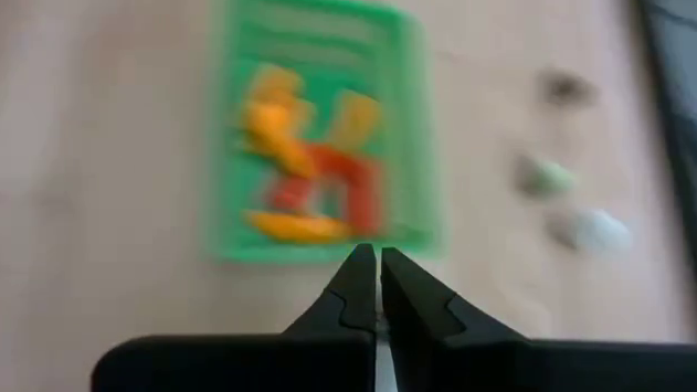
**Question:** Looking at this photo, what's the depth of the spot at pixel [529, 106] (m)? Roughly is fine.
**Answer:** 0.32 m

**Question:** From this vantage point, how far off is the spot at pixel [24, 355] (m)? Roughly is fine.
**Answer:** 0.17 m

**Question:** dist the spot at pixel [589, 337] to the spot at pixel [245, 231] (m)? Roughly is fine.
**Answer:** 0.27 m

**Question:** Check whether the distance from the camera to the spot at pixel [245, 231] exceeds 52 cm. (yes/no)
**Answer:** No

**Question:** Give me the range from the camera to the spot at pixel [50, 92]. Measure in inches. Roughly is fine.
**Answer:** 8 in

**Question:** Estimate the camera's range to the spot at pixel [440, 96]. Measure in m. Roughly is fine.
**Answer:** 0.29 m

